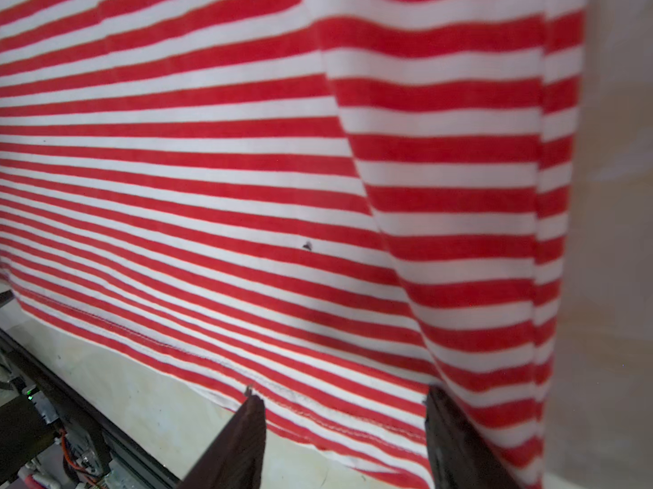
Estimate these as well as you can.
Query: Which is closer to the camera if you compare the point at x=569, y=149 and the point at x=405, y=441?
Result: The point at x=569, y=149.
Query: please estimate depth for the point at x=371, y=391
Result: 4 inches.
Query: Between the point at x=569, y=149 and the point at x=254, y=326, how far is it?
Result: 5 inches.
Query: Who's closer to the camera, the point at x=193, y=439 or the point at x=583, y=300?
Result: The point at x=583, y=300.
